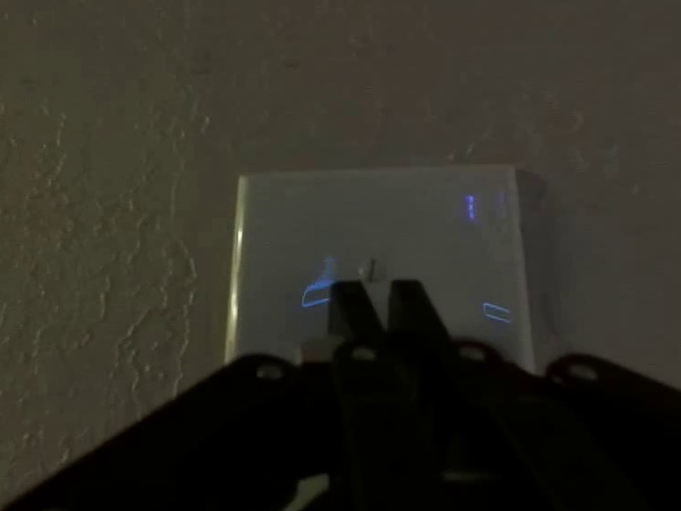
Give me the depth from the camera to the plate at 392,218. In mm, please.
196 millimetres.
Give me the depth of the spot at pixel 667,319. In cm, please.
17.9 centimetres.
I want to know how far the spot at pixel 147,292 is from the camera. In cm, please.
19.5 centimetres.
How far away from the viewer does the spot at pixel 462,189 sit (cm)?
19.7 centimetres.
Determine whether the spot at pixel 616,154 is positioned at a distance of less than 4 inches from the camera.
Nope.
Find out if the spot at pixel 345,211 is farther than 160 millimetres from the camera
Yep.
